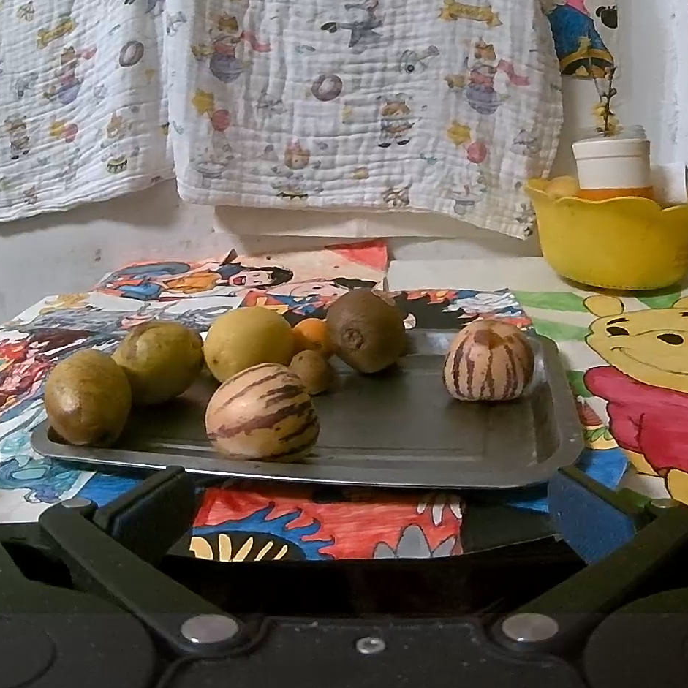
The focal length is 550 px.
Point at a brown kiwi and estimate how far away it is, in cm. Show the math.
Pixel: (365, 330)
Edge pixels: (351, 289), (383, 370)
Size in the image = √((383 - 351)² + (370 - 289)²) = 87 px
Real size ≈ 5.8 cm
Distance from the camera = focal length · real size / size in the image = 550 · 5.8 / 87 = 36.7 cm
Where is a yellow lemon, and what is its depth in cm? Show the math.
Pixel: (248, 344)
Edge pixels: (204, 352), (292, 329)
Size in the image = √((292 - 204)² + (352 - 329)²) = 91 px
Real size ≈ 5.9 cm
Distance from the camera = focal length · real size / size in the image = 550 · 5.9 / 91 = 35.7 cm
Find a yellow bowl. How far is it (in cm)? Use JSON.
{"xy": [621, 244], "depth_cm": 47.2}
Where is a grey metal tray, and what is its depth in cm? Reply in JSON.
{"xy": [438, 443], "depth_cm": 27.7}
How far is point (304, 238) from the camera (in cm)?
68.4
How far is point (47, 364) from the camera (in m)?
0.406
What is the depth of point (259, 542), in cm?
21.3
